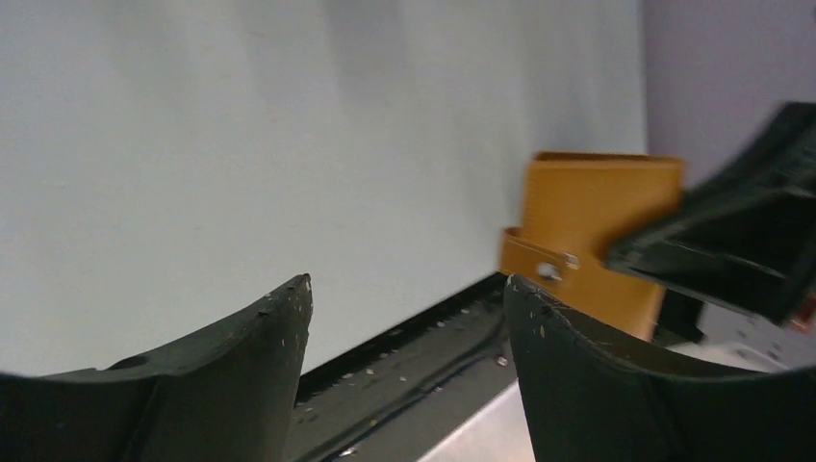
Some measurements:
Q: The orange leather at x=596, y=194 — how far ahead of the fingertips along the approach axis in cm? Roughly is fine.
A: around 6 centimetres
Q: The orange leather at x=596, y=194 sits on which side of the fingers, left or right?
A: right
